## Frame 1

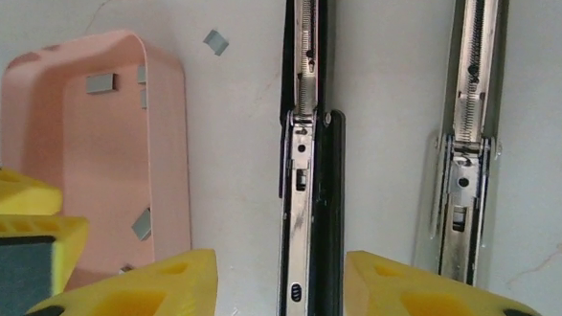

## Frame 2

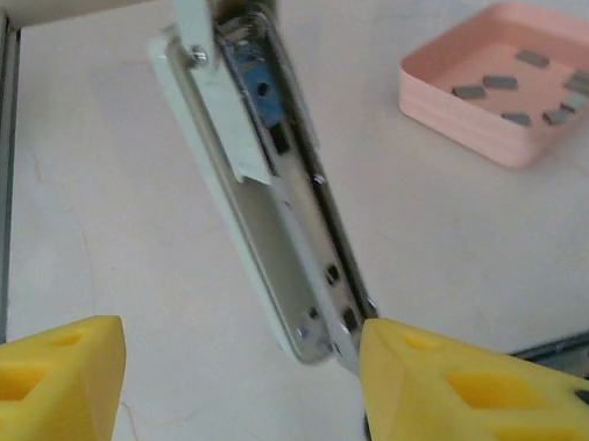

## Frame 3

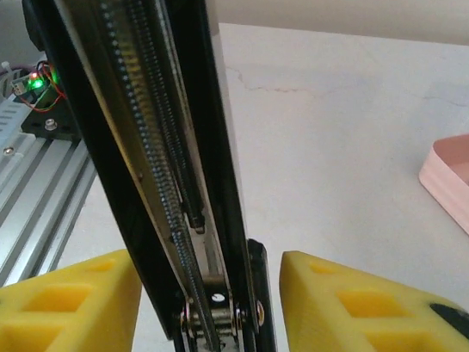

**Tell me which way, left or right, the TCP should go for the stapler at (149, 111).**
Left

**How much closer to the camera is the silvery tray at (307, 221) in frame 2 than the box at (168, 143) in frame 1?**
84 mm

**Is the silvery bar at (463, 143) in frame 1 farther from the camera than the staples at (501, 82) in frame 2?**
No

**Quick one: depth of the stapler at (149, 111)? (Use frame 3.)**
Around 52 mm

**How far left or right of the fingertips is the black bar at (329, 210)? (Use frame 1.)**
27 mm to the right

